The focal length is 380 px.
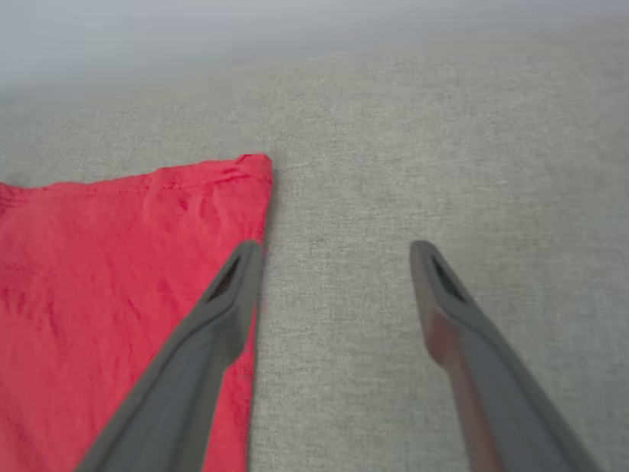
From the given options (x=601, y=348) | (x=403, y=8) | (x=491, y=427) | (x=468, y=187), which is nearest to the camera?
(x=491, y=427)

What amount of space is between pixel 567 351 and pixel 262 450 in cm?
15.6

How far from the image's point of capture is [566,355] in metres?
0.171

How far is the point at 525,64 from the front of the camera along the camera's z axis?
234mm

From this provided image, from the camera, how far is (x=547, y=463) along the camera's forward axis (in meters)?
0.053

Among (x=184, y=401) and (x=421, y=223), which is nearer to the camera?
(x=184, y=401)

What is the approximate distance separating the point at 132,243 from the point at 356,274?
0.151 m

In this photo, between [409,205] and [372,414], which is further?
[409,205]

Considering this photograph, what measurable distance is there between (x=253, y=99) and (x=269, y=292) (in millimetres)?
149

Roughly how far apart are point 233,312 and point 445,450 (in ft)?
0.468

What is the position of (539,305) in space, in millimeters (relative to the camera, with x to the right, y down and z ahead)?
(112, 34, 180)

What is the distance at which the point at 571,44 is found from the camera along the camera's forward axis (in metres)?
0.234

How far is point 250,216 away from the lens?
0.762 ft

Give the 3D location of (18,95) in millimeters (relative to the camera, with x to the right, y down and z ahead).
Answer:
(-431, -204, 538)

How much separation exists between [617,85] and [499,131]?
0.260ft

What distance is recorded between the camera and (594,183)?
0.637 ft

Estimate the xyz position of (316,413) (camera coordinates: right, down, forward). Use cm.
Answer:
(0.1, 8.9, 18.7)

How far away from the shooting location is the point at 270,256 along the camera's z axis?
22.1 cm

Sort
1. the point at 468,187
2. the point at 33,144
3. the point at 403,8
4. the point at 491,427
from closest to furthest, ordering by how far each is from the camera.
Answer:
the point at 491,427, the point at 468,187, the point at 33,144, the point at 403,8

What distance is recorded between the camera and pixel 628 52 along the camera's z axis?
22.2cm

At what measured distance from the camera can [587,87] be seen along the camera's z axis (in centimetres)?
21.7

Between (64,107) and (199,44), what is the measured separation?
178mm
